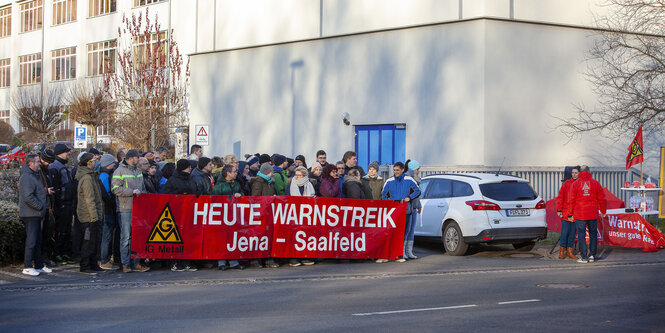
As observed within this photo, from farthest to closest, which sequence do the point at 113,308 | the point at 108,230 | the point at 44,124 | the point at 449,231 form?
1. the point at 44,124
2. the point at 449,231
3. the point at 108,230
4. the point at 113,308

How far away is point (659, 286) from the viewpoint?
11.6 meters

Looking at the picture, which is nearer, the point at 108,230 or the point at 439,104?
the point at 108,230

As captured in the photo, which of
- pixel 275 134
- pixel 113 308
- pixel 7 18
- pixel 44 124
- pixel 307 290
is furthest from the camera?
pixel 7 18

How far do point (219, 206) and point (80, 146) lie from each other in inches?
636

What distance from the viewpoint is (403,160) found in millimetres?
26344

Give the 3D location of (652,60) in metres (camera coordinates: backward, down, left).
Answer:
(-25.84, -3.55, -10.72)

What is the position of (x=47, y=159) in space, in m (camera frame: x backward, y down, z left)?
(-13.52, -0.12, 4.99)

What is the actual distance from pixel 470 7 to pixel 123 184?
14.7 meters

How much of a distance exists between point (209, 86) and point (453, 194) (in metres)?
18.9

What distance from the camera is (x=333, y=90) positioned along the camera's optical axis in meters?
28.2

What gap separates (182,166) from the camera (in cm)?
1345

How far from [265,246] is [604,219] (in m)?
8.06

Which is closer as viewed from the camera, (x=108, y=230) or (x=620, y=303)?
(x=620, y=303)

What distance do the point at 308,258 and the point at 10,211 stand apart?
17.8ft

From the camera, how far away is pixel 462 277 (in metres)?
12.8

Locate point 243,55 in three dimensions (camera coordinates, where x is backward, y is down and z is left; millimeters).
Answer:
(-31469, -4527, 3629)

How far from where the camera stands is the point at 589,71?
2581cm

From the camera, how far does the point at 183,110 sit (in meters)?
40.4

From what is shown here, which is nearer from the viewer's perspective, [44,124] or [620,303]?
[620,303]

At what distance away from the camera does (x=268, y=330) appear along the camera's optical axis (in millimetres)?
8023

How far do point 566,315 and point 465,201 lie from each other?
6659 mm

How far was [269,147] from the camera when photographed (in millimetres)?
30406
